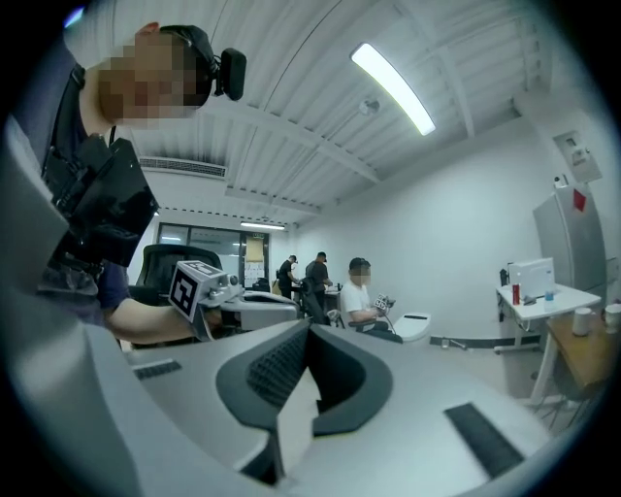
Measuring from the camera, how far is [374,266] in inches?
95.02

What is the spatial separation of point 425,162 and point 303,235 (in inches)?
138.83

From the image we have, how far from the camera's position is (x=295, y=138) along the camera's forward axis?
1.551 m

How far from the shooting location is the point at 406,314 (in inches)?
61.52

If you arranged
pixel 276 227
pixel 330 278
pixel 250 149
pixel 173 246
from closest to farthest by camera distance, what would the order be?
pixel 173 246
pixel 250 149
pixel 330 278
pixel 276 227

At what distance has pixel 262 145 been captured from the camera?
5.850ft

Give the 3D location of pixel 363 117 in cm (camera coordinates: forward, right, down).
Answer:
(138.8, 67.0, -156.6)

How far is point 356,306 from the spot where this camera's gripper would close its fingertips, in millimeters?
1282

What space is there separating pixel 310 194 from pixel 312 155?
1201 mm

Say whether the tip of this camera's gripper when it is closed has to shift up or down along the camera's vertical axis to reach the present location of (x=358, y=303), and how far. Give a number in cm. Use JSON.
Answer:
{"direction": "down", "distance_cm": 46.5}

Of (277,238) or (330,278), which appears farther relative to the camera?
(277,238)

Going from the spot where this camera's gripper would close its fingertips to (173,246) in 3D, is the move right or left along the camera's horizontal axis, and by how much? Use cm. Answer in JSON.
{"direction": "left", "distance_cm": 42.9}

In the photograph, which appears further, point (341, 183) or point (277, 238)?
point (277, 238)

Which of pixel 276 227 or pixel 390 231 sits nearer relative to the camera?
pixel 390 231

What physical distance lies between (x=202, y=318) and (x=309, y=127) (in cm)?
213.8

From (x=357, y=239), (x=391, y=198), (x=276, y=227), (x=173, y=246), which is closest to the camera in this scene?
(x=173, y=246)

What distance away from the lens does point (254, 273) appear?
4255 mm

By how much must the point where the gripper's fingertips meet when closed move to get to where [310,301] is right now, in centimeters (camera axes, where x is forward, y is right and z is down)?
(126.6, 2.0, 49.0)

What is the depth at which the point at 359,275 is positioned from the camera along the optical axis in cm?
131.0

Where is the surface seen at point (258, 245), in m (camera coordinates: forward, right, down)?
(4.365, -1.542, -0.022)

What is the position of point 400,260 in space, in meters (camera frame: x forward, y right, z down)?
(2.025, 1.406, 0.228)

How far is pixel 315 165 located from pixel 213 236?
3.485m

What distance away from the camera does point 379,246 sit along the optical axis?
2.354 m

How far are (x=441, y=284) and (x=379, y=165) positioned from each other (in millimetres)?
2114

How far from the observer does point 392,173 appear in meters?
2.178

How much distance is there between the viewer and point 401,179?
2.045 meters

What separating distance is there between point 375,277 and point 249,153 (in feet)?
9.356
